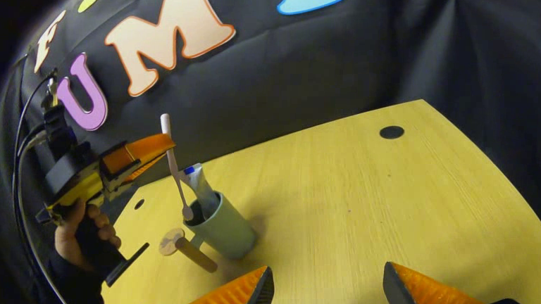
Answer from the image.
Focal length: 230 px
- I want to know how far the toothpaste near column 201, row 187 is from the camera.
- About 0.31 m
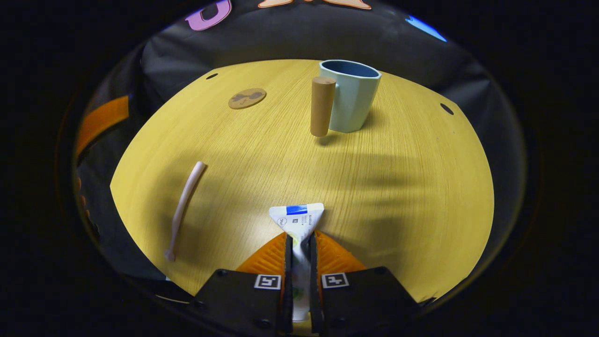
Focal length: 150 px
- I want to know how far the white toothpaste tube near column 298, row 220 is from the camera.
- About 0.13 m
